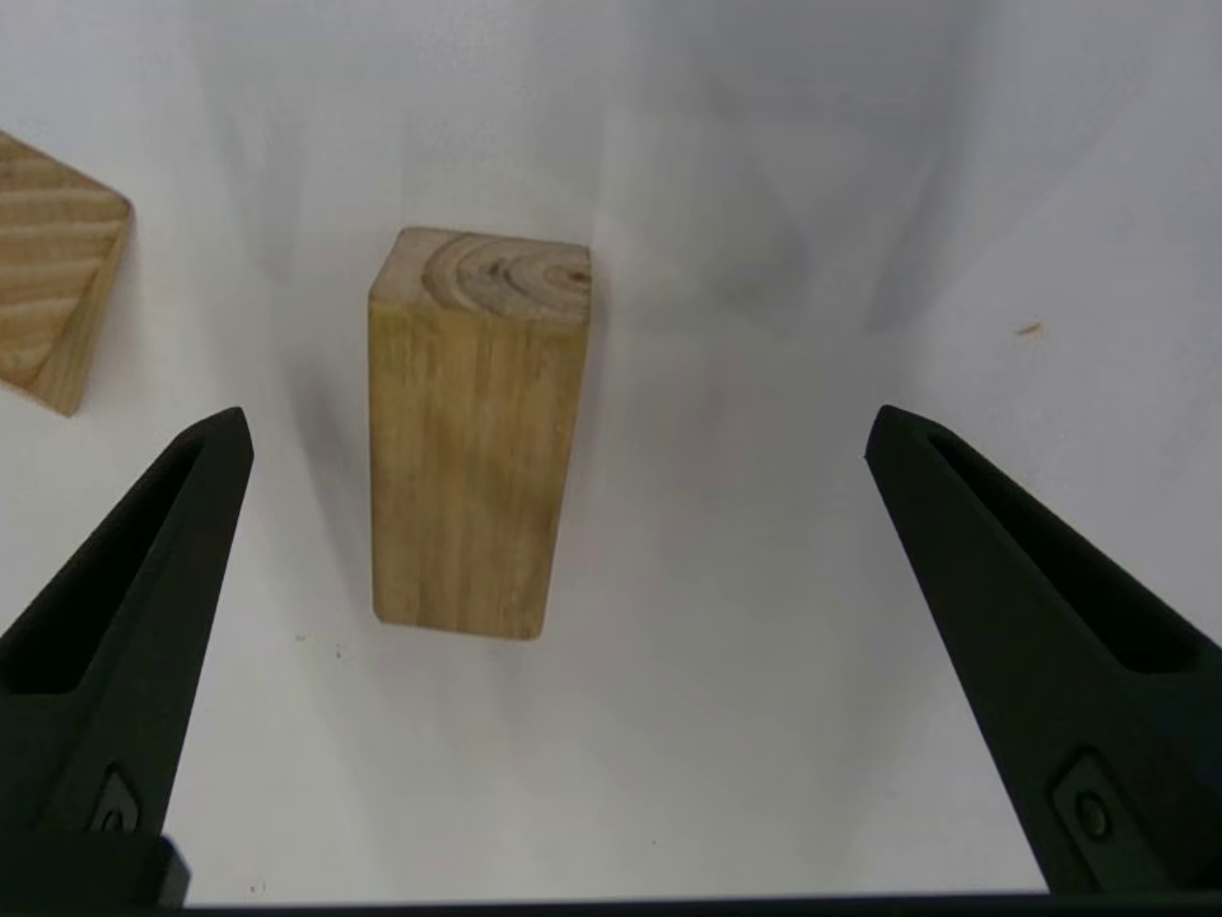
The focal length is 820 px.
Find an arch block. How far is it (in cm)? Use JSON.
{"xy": [474, 434], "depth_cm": 11.5}
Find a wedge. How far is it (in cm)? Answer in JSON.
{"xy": [0, 266], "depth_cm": 12.4}
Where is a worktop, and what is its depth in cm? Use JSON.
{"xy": [766, 637], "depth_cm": 17.8}
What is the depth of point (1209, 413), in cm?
13.9
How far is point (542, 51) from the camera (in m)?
0.114
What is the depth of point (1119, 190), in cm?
11.9
